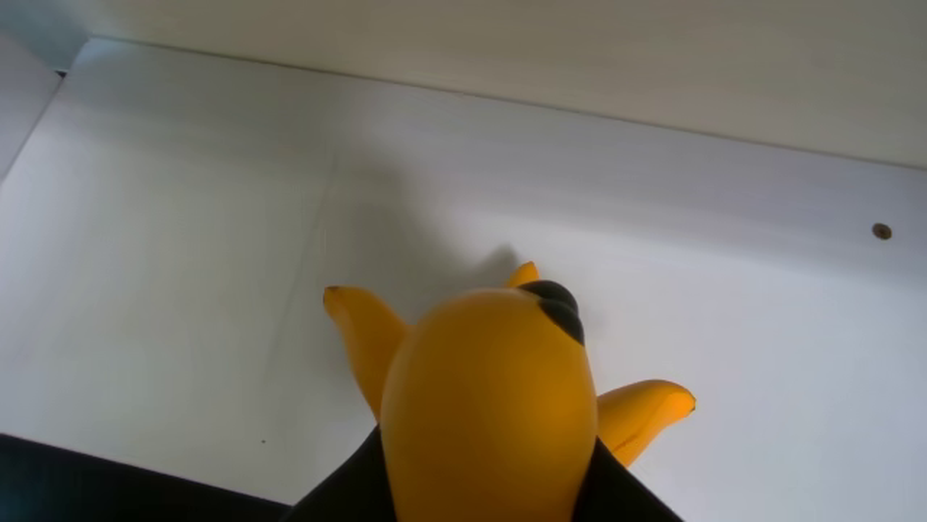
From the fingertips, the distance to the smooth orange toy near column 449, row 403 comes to 0.031 metres.
